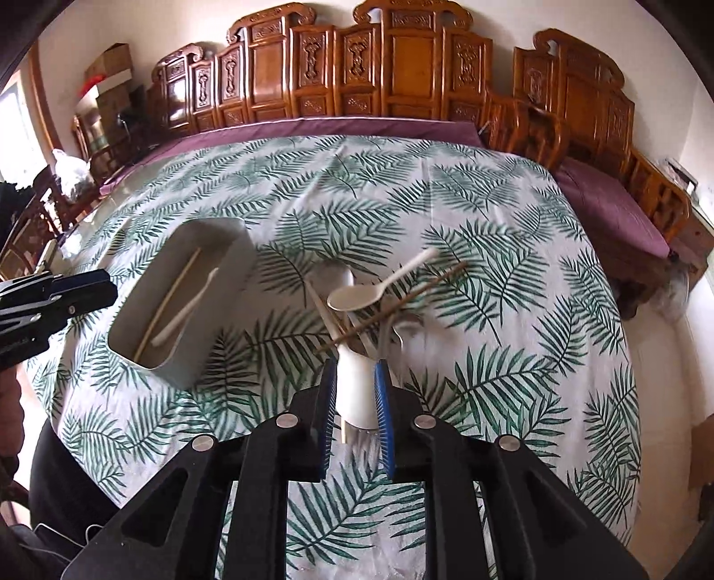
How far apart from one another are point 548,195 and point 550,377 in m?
0.397

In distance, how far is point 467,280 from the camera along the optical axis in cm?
29.9

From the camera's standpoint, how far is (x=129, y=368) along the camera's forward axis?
0.246 meters

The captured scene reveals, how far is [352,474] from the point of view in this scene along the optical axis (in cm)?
18.8

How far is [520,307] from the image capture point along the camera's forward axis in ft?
0.897

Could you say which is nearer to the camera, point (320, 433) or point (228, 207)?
point (320, 433)

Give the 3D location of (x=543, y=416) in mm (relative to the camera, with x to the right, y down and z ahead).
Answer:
(177, 109, 199)

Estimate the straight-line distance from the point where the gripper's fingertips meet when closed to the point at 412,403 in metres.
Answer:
0.042

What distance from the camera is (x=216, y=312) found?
0.859ft

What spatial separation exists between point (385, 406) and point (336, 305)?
0.176 meters

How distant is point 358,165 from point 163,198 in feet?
1.497

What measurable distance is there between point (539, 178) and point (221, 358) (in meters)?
0.668

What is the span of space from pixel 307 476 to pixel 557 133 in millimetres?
854

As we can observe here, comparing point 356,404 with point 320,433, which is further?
point 356,404

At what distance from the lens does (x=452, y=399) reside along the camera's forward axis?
0.726 ft

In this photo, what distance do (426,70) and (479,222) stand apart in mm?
1004

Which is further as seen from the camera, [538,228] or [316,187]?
[316,187]

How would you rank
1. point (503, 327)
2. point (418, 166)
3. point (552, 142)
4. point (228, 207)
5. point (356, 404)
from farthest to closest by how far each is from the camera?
point (552, 142) → point (418, 166) → point (228, 207) → point (503, 327) → point (356, 404)

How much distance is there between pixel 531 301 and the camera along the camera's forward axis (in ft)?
0.907

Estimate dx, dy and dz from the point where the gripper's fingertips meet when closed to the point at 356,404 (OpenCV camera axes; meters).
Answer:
(0.000, 0.045, 0.076)

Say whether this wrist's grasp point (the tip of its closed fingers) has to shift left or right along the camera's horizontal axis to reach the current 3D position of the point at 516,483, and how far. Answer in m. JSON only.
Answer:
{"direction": "right", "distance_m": 0.040}

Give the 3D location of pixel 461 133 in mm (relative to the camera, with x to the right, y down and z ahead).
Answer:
(410, -652, 865)

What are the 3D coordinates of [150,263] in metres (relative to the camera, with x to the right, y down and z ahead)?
(-0.257, -0.048, 0.273)

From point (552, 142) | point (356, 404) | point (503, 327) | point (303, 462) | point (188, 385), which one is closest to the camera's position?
point (303, 462)

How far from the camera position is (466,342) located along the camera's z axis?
9.97 inches

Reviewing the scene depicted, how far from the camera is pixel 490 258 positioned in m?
0.318

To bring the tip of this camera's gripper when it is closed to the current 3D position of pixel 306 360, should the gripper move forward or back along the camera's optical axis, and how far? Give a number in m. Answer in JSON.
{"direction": "forward", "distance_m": 0.123}
